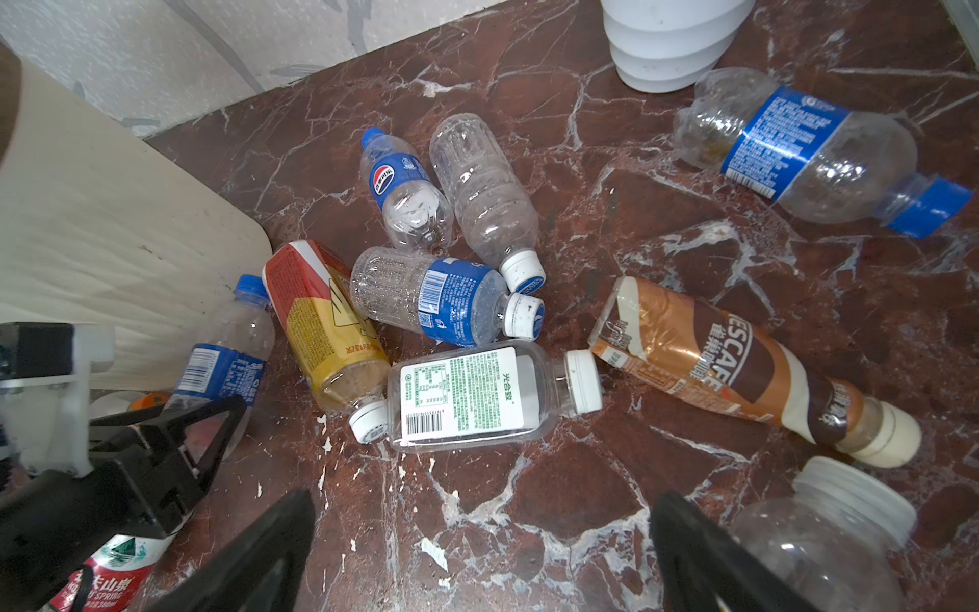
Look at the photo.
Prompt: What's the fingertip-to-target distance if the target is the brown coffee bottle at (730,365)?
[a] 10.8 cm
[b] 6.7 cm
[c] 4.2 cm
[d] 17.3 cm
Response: [d]

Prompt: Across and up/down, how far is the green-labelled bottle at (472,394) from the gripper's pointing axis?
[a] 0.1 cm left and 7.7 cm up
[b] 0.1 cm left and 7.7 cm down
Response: [b]

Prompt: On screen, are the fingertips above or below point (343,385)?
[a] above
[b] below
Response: [b]

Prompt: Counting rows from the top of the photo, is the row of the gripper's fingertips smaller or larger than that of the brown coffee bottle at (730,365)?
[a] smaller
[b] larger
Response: [b]

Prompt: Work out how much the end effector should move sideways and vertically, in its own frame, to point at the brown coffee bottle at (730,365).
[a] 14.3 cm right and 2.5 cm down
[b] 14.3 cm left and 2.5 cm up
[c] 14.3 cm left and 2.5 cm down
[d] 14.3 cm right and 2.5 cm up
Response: [a]

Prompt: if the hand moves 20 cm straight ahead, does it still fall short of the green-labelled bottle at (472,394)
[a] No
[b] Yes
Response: [a]

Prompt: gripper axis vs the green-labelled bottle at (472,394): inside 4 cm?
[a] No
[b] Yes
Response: [a]

